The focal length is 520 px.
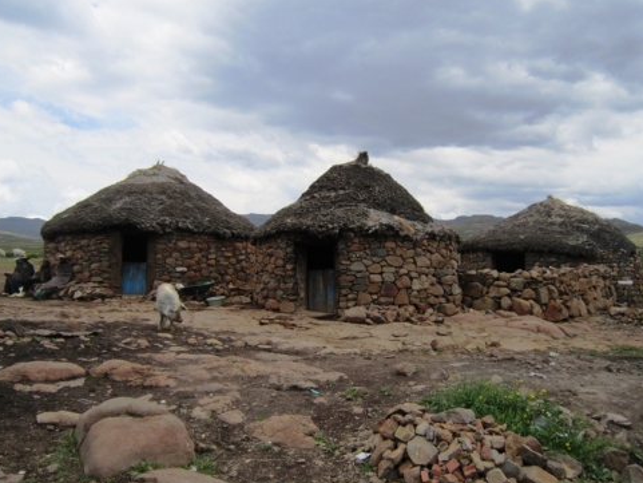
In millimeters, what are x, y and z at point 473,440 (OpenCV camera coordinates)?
(1271, 1660, 4332)

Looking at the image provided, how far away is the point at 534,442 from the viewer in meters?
4.35

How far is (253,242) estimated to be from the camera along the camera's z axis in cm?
1532

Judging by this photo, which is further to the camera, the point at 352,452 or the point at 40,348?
the point at 40,348

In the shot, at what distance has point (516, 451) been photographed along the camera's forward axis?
4.21 m

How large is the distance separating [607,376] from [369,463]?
3.85 meters

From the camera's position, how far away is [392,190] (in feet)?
47.2

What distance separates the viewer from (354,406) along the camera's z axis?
5.68m

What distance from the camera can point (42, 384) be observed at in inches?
228

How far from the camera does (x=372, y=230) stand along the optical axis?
40.3 ft

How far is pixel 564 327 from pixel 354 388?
24.2ft

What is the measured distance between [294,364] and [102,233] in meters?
11.2

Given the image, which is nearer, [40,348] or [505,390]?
[505,390]

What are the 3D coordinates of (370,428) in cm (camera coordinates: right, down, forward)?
(48, 183, 510)

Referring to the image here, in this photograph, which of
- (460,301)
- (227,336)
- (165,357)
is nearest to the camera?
(165,357)

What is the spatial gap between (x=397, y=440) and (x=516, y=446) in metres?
0.97

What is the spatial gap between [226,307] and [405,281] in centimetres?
522

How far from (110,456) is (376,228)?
8.94 metres

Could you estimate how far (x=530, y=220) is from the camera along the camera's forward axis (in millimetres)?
20009

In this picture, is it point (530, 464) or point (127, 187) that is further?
point (127, 187)

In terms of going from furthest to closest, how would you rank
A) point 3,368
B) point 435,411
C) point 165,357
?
point 165,357
point 3,368
point 435,411

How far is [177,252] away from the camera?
664 inches

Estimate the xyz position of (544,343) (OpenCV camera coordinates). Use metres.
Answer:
(4.11, 1.87, 9.50)
